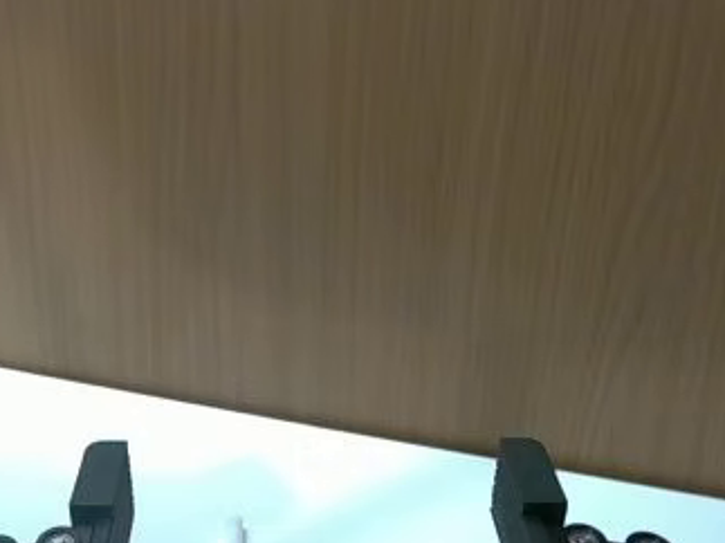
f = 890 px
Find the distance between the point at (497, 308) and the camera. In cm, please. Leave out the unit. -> 42.9
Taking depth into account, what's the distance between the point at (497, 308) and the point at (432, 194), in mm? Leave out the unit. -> 64
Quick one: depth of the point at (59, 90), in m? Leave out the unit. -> 0.437
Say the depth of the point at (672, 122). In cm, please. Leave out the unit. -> 38.0
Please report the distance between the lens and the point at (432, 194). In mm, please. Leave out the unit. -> 414
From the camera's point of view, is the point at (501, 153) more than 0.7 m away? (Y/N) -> N
